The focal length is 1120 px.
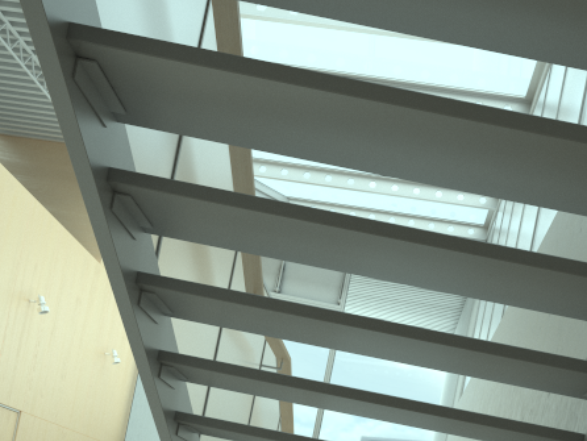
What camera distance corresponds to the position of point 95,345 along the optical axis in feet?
47.9

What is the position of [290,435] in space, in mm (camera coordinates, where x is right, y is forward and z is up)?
(-21, 4329, -819)

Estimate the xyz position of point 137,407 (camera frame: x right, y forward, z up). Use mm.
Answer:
(-2347, 16850, -2755)

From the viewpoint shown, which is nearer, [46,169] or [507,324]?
[507,324]

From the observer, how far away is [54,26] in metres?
2.62

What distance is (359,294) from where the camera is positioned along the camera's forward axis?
672 inches

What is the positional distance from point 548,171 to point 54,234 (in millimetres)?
10339

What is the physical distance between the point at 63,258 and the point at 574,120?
287 inches

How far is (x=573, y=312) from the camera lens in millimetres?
3333

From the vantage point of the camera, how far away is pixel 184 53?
2.66 m

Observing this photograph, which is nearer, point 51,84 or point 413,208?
point 51,84

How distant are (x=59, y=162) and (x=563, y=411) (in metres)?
11.2

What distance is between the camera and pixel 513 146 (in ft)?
8.72

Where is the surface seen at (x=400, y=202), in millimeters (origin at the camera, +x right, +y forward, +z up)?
(1555, 16738, 246)

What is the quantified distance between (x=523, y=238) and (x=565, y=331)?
455 cm

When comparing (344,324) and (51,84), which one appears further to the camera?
(344,324)

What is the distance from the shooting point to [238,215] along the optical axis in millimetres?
3140

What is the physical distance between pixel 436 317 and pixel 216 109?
14283 millimetres

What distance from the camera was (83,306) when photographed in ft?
45.7

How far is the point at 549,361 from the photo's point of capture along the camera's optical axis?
11.1ft

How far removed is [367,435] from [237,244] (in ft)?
44.1

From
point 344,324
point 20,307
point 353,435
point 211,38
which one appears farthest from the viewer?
point 353,435

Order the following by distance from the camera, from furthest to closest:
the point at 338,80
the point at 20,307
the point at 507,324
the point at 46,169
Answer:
the point at 46,169 > the point at 20,307 > the point at 507,324 > the point at 338,80
